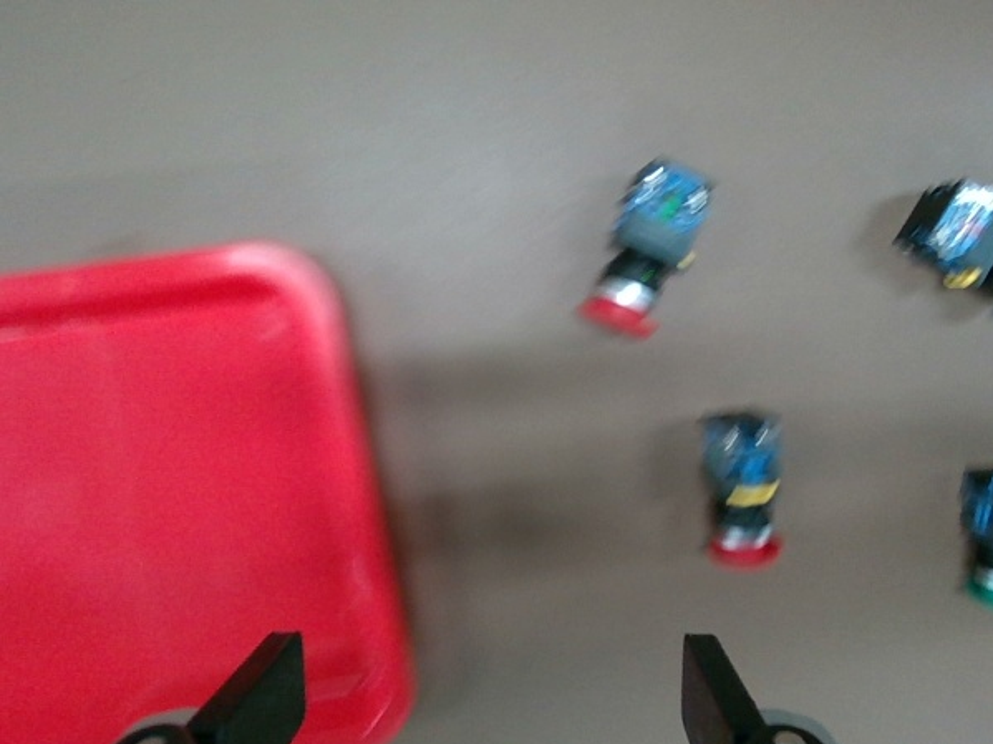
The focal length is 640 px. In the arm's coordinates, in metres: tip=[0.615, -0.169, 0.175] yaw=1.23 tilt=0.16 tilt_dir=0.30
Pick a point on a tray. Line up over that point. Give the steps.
Tray: at (166, 499)
Going straight down, the gripper lands at: (481, 446)
Offset right in the picture ≈ -0.162 m
Offset up in the picture ≈ -0.019 m
Picture right, in the arm's axes = (cos(yaw), sin(yaw)) = (cos(1.23), sin(1.23)) = (0.334, 0.942)
Picture up, in the arm's axes = (-sin(yaw), cos(yaw)) = (-0.942, 0.334)
Move = offset right × picture right + offset up × picture up = -0.162 × (0.334, 0.942) + (-0.019) × (-0.942, 0.334) = (-0.036, -0.159) m
Goal = tip + move = (0.615, -0.169) + (-0.036, -0.159) = (0.579, -0.328) m
Distance to move = √((-0.036)² + (-0.159)²) = 0.163 m
Lined up to begin with (within 0.02 m)? 0.163 ≥ 0.02, so no
